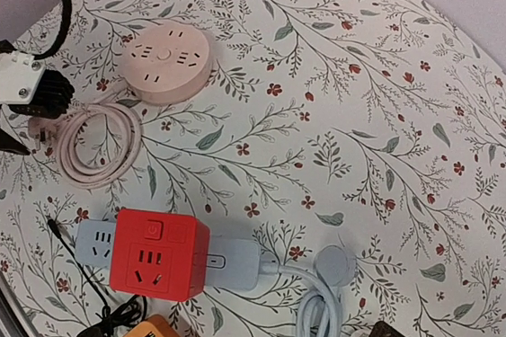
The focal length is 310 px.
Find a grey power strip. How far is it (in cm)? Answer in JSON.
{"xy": [234, 258], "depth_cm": 25.4}
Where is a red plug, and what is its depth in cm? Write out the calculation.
Location: (160, 249)
Endpoints: (155, 296), (165, 214)
Size in pixels = √((165 − 155)² + (296 − 214)²) = 83 px
Physical size ≈ 5.6 cm
Depth = focal length × physical size ÷ size in pixels = 310 × 5.6 ÷ 83 = 20.9 cm
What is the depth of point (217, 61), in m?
0.34
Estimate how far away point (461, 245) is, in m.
0.27
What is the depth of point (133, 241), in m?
0.20
